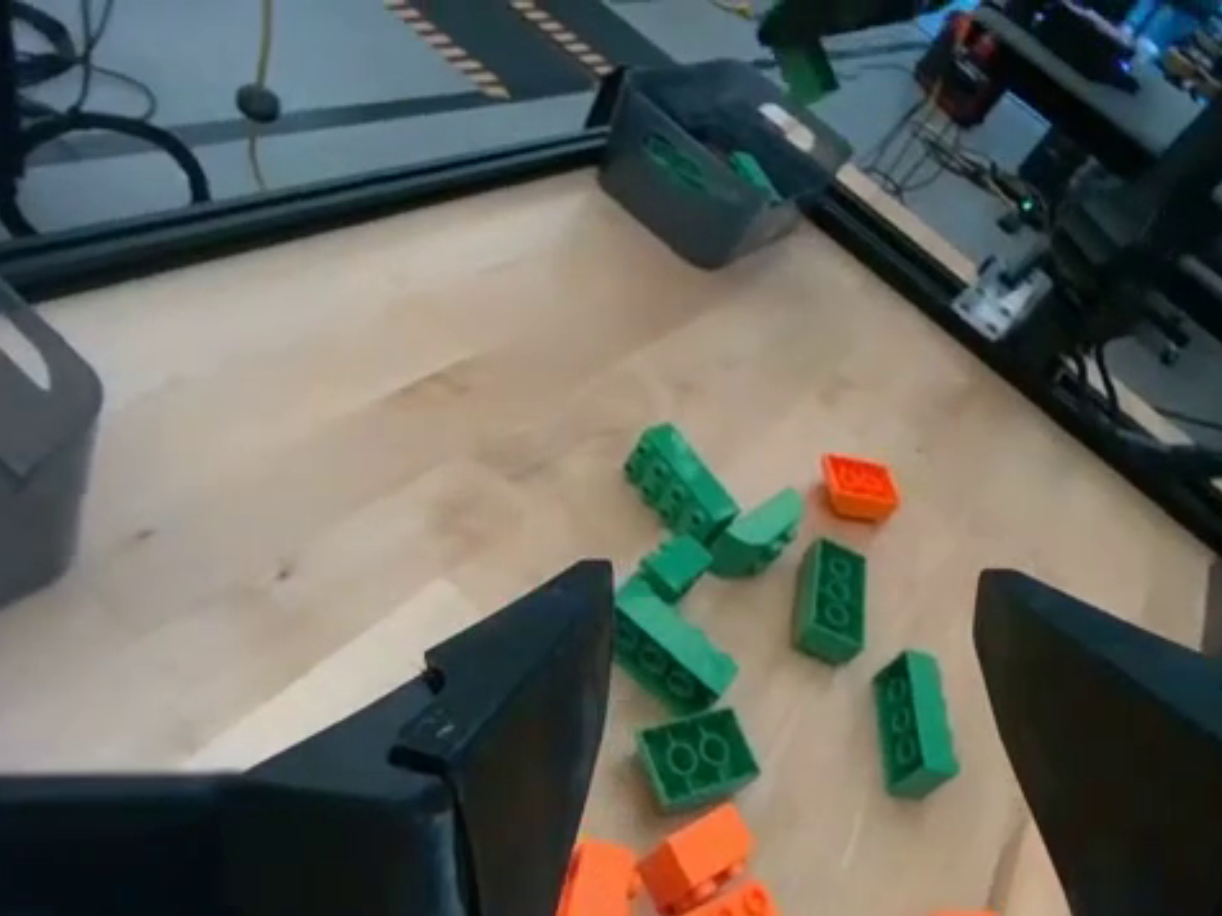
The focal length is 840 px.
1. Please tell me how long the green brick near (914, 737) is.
6.8 cm
